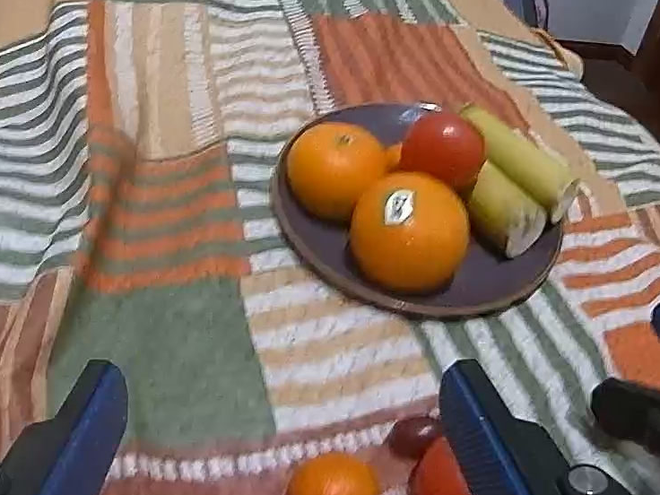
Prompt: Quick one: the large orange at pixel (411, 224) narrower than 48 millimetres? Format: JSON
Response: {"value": false}

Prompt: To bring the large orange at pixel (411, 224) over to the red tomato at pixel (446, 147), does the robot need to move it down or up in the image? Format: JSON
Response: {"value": "up"}

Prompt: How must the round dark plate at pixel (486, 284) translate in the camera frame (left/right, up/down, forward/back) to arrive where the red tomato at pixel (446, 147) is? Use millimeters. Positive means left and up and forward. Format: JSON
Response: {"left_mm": 26, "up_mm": 80, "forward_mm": -2}

